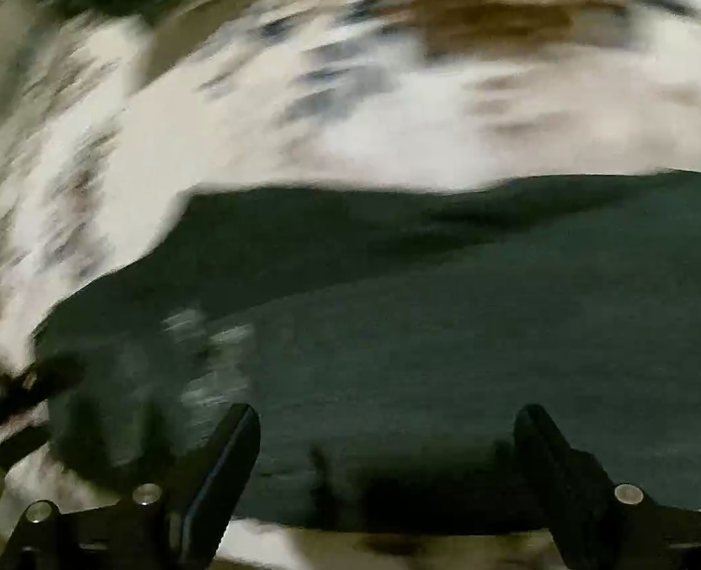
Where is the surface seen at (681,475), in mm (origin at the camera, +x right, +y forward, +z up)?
(145, 123, -84)

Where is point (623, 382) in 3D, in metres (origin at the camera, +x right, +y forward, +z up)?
(0.120, 0.150, -0.043)

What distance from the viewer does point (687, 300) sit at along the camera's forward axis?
0.468 ft

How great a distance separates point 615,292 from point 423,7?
0.235m

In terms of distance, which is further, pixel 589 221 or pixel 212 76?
pixel 212 76

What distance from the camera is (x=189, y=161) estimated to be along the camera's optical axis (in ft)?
1.101

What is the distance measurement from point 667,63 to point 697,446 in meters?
0.215

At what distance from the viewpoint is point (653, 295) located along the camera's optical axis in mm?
152

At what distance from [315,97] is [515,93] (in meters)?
0.143

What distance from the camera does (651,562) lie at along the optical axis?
0.044 meters

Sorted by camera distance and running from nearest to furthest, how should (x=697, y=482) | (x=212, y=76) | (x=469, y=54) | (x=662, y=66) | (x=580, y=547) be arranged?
(x=580, y=547), (x=697, y=482), (x=662, y=66), (x=469, y=54), (x=212, y=76)

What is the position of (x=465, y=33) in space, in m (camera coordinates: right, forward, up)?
(0.073, 0.230, 0.170)

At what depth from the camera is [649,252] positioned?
156mm

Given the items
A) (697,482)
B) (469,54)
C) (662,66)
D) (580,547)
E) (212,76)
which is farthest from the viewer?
(212,76)

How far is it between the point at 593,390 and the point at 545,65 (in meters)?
0.189

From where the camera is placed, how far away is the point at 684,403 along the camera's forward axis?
0.133 m

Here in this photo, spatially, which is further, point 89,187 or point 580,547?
point 89,187

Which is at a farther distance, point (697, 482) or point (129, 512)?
point (697, 482)

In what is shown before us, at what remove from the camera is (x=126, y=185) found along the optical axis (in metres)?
0.383

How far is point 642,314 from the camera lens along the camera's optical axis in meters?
0.153

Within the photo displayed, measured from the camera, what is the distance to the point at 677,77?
6.37 inches

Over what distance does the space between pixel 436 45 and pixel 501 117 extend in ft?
0.244

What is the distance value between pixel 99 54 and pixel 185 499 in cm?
77.7
